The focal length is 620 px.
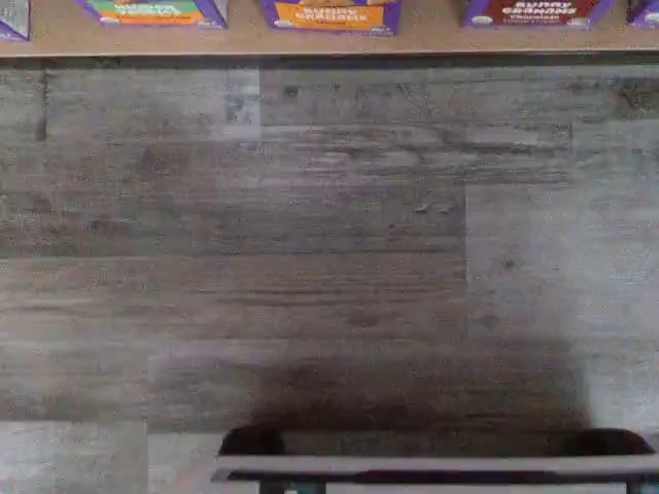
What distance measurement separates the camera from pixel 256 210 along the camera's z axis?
0.759 meters

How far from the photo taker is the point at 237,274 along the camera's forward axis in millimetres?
759

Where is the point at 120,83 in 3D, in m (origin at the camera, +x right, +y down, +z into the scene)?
(-0.266, -0.213, 0.765)

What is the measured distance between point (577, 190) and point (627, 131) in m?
0.091

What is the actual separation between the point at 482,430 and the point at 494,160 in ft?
1.065

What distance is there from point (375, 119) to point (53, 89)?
398 mm

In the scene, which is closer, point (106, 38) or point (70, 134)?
point (106, 38)

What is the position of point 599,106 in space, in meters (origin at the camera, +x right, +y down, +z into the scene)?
(0.310, -0.180, 0.741)

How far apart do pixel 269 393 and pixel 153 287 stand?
19.2 centimetres

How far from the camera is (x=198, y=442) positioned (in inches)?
29.91

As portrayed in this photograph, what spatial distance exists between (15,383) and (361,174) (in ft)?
1.631

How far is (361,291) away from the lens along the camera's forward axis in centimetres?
75.3

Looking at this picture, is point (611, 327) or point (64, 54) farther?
point (611, 327)

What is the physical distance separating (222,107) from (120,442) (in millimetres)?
427

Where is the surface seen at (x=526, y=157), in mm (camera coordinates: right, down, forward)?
(225, -120, 745)

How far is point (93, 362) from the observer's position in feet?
2.513

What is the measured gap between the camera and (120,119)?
76.6 centimetres

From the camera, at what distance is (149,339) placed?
763 mm

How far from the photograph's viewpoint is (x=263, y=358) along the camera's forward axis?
757 millimetres

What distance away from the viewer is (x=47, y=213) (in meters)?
0.769
